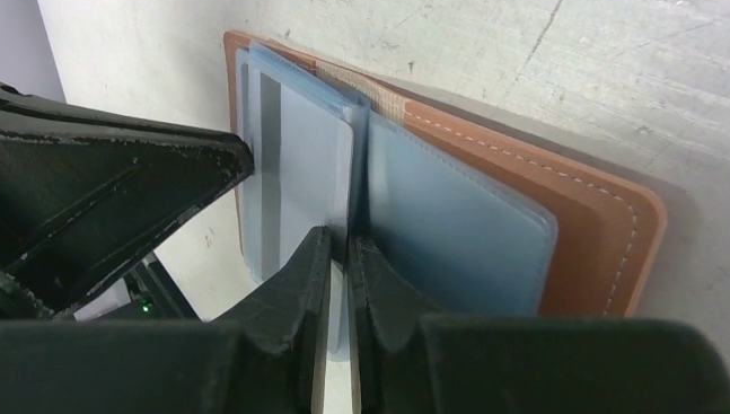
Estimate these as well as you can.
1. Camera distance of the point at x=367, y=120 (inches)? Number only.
5.2
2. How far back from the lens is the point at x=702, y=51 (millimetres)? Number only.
73
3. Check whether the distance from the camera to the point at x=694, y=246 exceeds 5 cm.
Yep.
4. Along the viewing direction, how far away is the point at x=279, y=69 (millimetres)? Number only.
152
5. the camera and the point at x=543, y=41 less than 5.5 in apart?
Yep.
